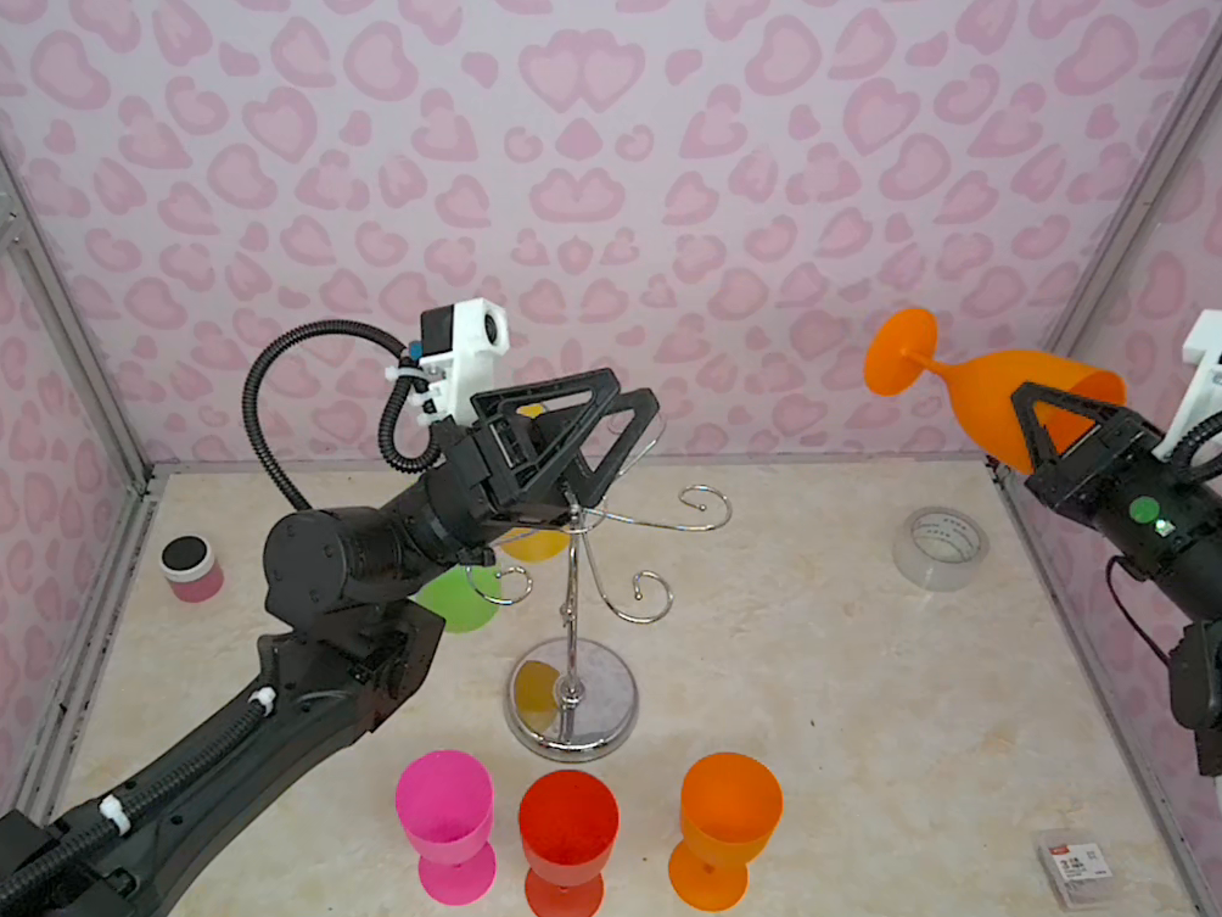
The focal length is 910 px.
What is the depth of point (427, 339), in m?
0.559
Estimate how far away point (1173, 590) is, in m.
0.511
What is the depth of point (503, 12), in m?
0.848
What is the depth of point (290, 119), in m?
0.915
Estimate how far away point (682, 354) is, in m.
1.139
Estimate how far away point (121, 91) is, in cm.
88.8
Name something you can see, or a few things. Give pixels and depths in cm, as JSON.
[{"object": "pink plastic wine glass", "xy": [446, 803], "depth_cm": 79.3}, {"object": "red plastic wine glass", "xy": [569, 820], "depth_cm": 75.2}, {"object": "small clear red packet", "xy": [1081, 873], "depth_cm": 85.3}]
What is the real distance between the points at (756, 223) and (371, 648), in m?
0.701
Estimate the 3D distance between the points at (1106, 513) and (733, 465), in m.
0.697
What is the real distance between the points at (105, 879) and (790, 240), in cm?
91.8
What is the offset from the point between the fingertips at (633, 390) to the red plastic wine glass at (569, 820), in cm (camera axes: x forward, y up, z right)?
24.3, -31.4, -2.4
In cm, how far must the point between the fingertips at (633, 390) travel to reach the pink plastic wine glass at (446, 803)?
44.1
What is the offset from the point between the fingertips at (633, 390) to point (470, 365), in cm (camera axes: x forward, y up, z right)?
3.8, 2.1, -9.3
